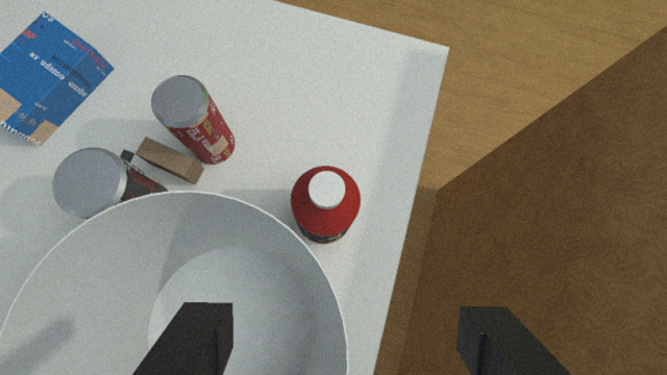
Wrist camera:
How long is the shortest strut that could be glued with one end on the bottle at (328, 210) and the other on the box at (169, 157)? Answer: 12.4 cm
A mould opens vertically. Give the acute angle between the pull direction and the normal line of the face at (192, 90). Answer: 0 degrees
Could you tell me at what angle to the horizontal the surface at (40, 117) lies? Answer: 90 degrees
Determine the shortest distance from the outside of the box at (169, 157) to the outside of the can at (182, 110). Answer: 0.5 cm
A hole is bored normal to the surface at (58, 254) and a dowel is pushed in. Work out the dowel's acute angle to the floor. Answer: 7 degrees
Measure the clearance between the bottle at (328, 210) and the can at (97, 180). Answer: 15.0 cm
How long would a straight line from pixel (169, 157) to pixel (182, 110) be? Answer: 9.9 cm
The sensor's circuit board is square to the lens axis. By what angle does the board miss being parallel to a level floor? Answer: 13 degrees
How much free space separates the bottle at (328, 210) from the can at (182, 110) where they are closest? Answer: 10.3 cm
